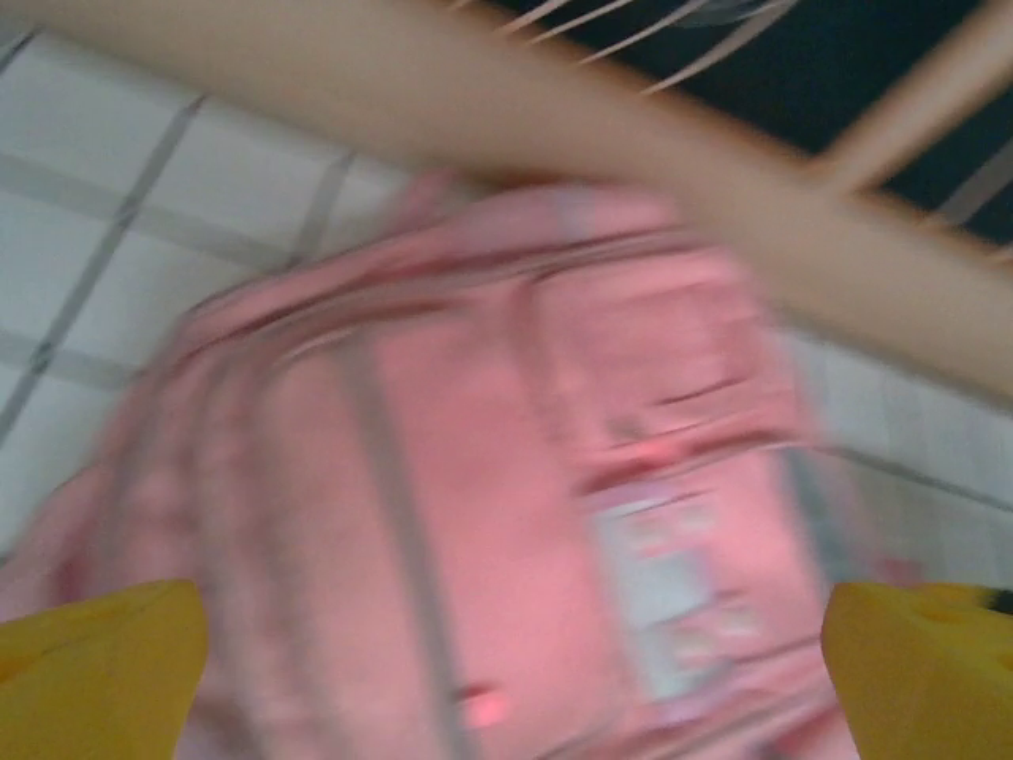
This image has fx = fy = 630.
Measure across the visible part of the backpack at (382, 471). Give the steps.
Real span ≈ 42.1 cm
Opposite edges: (81, 471), (836, 471)
Apparent span = 836 - 81 = 755 px
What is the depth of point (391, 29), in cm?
38.9
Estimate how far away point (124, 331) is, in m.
0.332
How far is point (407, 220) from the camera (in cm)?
42.4
